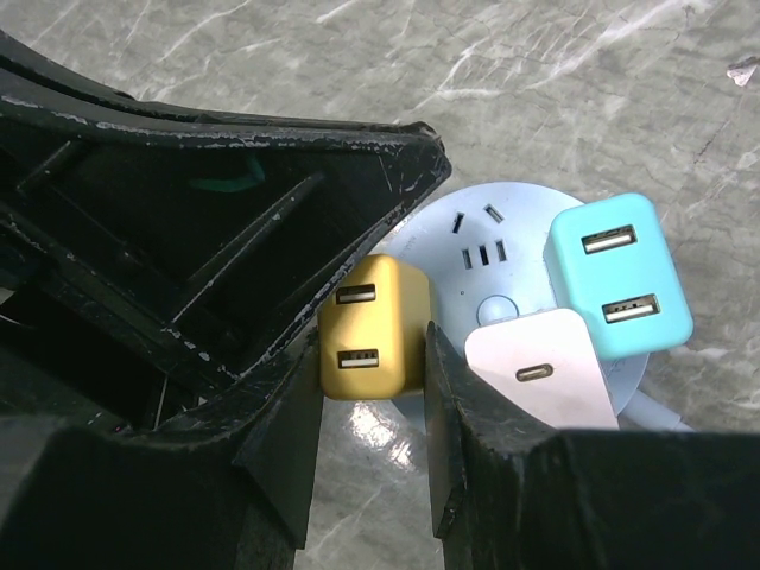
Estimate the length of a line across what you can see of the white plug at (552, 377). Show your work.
Real span ~ 2.0 cm
Edge pixels: (501, 393), (598, 363)
Apparent span = sqrt((598 - 501)**2 + (393 - 363)**2) = 102 px
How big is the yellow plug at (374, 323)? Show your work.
Real span ~ 3.9 cm
Edge pixels: (374, 255), (374, 398)
Apparent span = 398 - 255 = 143 px
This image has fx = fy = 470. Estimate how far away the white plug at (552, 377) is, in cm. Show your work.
Distance from the camera = focal length * real span / apparent span = 470 * 2.0 / 102 = 9.2 cm
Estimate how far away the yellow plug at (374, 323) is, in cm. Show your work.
Distance from the camera = focal length * real span / apparent span = 470 * 3.9 / 143 = 12.8 cm
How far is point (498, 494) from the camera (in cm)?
5.2
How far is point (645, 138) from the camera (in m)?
0.173
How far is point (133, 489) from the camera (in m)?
0.047
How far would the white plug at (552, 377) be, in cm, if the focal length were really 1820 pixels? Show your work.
Distance from the camera = focal length * real span / apparent span = 1820 * 2.0 / 102 = 35.7 cm
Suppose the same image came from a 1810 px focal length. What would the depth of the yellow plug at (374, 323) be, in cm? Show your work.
Distance from the camera = focal length * real span / apparent span = 1810 * 3.9 / 143 = 49.4 cm
